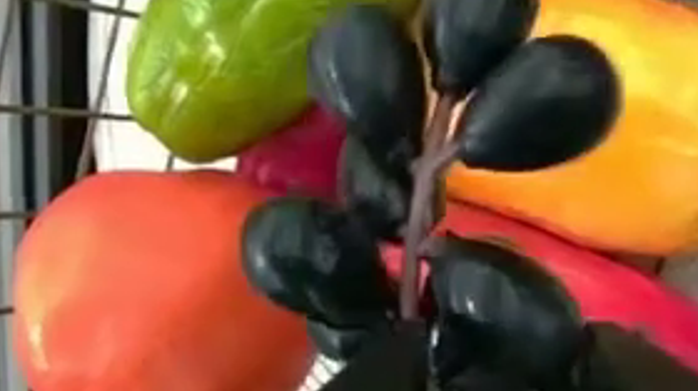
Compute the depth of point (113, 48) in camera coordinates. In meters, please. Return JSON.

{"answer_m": 0.302}

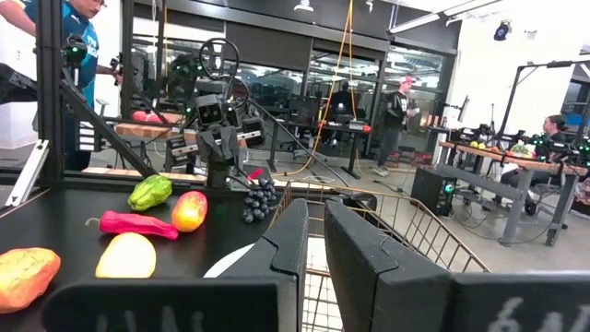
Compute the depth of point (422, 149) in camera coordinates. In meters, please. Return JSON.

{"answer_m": 5.029}

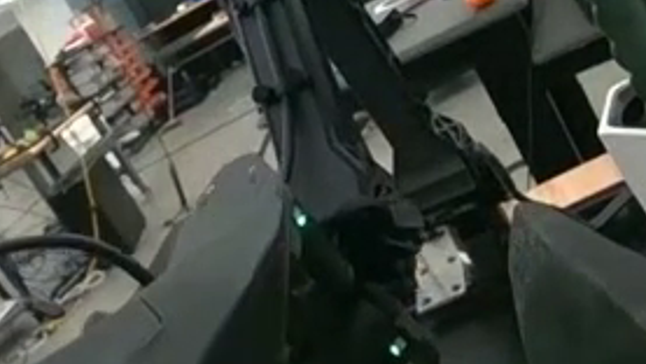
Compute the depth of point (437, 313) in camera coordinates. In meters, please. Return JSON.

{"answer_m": 0.719}

